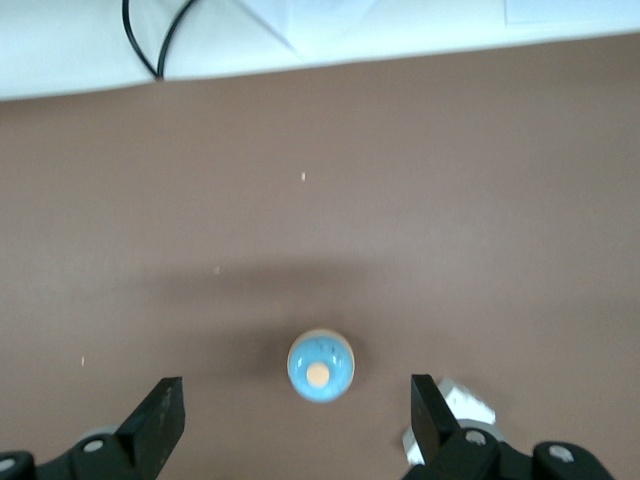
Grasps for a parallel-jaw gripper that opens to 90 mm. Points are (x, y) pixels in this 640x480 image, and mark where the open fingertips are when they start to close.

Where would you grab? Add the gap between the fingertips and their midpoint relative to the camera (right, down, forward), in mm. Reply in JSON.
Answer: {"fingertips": [[279, 348], [363, 376]], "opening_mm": 84, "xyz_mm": [-1, 115, 365]}

